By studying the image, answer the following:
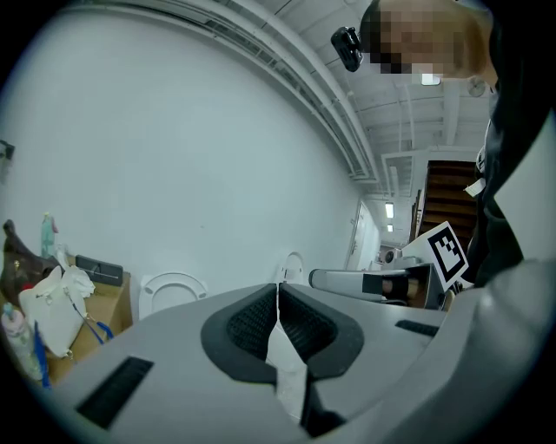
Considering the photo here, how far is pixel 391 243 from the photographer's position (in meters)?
4.195

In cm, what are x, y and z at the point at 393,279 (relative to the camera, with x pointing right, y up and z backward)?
(10.1, -5.2, -8.7)

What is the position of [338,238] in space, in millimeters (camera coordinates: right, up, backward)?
(1080, -322, -2192)

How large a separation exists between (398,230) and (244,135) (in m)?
5.796

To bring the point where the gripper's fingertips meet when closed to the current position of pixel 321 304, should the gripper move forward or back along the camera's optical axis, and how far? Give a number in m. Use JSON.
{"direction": "back", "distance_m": 0.037}

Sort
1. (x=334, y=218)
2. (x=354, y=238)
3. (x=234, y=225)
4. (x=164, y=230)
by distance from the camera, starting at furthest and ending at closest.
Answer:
(x=354, y=238), (x=334, y=218), (x=234, y=225), (x=164, y=230)

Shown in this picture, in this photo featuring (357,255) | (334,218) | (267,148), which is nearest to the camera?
(267,148)

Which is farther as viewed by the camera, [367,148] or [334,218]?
[334,218]

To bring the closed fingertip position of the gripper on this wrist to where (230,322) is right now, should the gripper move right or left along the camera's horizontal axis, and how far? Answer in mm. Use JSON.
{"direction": "left", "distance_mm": 34}

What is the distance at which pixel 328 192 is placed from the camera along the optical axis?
181.7 cm

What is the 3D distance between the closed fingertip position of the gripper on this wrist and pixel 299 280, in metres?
1.385

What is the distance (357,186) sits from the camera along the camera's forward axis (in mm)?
2668

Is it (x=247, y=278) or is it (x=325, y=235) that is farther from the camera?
(x=325, y=235)

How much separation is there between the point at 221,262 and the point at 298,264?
797 mm

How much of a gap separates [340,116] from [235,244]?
1802mm

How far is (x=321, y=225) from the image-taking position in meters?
1.771

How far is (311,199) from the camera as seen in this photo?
1552 mm

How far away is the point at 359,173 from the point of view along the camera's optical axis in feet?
7.118

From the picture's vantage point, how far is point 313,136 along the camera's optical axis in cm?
148.4

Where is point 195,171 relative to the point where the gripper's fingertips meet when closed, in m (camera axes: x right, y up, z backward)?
(-0.534, 0.375, -0.632)

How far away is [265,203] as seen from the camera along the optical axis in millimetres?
1125

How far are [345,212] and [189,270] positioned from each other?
2468mm

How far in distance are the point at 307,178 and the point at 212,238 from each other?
46.34 inches

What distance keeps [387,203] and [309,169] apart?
110.35 inches

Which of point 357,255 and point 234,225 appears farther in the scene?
point 357,255

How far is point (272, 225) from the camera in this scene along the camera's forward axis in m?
1.201

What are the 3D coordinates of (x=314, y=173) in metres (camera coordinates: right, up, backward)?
(0.469, 0.600, -1.554)
